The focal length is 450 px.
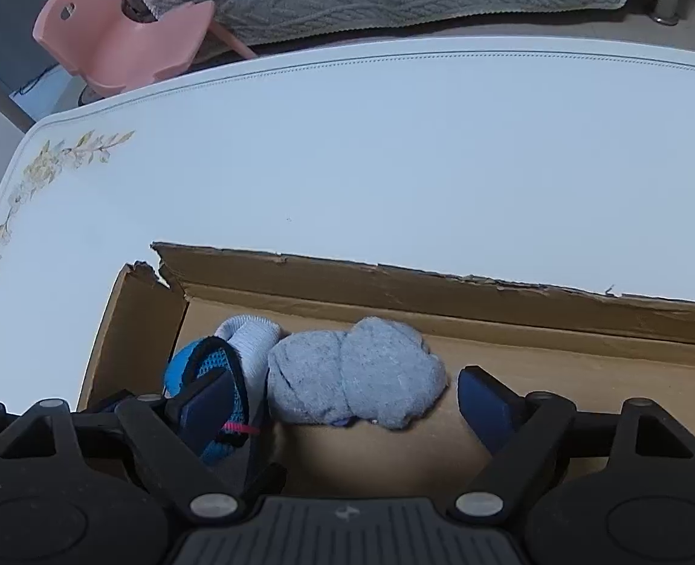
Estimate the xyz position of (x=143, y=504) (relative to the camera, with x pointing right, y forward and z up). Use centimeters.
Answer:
(-3.0, 5.5, -3.2)

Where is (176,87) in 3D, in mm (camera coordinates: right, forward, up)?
(-154, 358, 176)

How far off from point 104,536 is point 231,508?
1.9 centimetres

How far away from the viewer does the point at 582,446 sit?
0.270ft

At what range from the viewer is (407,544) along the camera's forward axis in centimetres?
5.0

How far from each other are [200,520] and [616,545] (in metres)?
0.057

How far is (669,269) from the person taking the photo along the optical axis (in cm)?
18.7

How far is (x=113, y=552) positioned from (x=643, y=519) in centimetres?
7.2

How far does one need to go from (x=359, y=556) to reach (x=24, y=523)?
0.154ft

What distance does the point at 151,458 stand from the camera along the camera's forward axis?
69 millimetres

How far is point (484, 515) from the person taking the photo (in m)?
0.055

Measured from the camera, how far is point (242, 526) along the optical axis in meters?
0.054

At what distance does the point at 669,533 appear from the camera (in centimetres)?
4.3

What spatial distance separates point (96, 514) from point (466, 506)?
0.053m

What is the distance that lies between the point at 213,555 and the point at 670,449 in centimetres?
8.4

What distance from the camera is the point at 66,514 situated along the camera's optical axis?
49 mm

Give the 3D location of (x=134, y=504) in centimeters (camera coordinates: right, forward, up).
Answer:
(-3.1, 5.4, -3.2)

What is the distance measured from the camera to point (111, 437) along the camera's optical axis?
0.081 m
